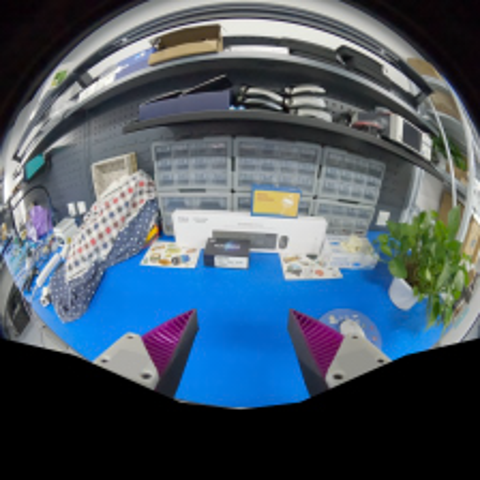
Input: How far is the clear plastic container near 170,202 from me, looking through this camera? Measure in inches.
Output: 25.7in or so.
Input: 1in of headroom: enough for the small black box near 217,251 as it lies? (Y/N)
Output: N
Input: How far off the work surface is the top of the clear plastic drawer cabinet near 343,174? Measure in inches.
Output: It reaches 14.2in.
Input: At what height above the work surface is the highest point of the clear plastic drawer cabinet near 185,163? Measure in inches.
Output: It reaches 14.5in.
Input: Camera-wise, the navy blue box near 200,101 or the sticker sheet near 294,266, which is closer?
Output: The closer one is the navy blue box.
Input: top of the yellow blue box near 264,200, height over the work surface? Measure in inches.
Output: Its top is 9.1in up.
